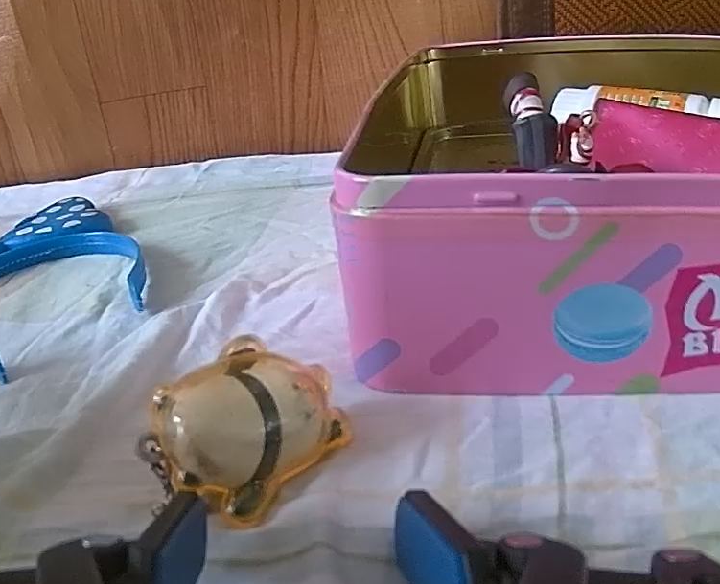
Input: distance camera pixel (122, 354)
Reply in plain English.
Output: 26.3 centimeters.
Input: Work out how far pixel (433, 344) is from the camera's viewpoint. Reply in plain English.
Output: That's 21.4 centimeters.
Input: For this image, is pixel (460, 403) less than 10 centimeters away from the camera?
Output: no
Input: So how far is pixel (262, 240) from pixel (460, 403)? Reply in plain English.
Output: Straight line: 17.7 centimeters.
